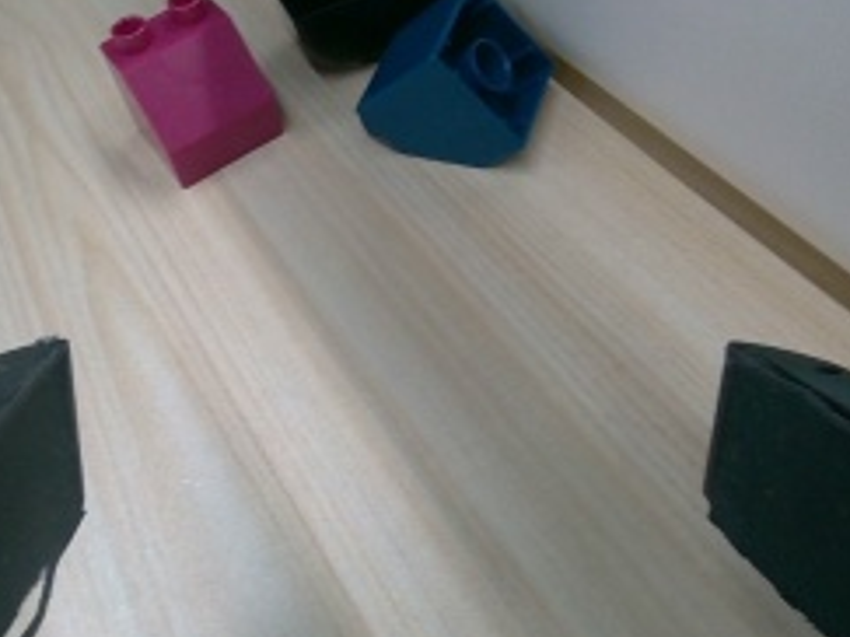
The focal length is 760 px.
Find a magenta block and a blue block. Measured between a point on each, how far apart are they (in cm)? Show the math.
Magenta block: at (204, 106), depth: about 19.1 cm
Blue block: at (456, 89), depth: about 17.1 cm
Offset in the image plane: about 6.0 cm
Depth offset = 19.1 - 17.1 = 2.0 cm
Straight-line distance = sqrt(offset in the image plane^2 + depth offset^2) = sqrt(6.0^2 + 2.0^2) = 6.3 cm
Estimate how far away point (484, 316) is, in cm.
16.4
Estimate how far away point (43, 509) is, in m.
0.087
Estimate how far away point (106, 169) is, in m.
0.210
